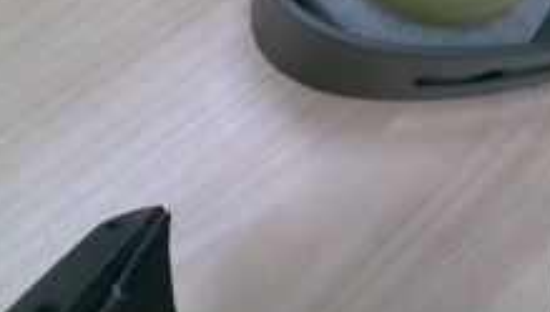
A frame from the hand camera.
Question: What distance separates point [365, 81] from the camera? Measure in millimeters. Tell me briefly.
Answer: Roughly 161 mm.

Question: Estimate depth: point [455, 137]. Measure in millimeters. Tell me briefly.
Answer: Looks like 179 mm.

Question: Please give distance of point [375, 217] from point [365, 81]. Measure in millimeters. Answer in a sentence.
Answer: That's roughly 43 mm.

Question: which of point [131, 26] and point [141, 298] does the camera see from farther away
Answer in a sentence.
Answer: That's point [131, 26].

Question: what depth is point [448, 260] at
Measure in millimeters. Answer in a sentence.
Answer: The camera is 171 mm from point [448, 260].

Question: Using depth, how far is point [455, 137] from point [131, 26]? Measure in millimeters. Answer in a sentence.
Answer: I get 110 mm.

